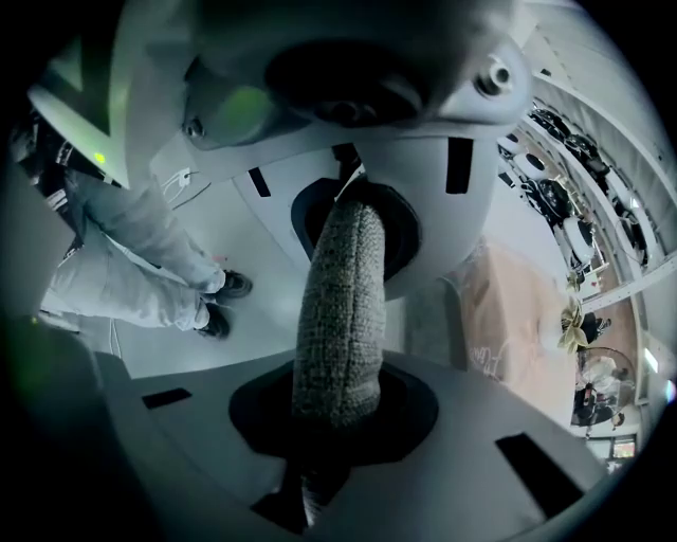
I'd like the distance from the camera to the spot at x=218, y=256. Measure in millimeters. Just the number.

809

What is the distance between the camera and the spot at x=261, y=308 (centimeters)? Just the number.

75.5

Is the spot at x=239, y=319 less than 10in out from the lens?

no

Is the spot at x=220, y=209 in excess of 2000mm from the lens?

no

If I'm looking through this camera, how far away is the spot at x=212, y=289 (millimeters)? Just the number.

631

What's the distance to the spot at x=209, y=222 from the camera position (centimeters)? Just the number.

88.1

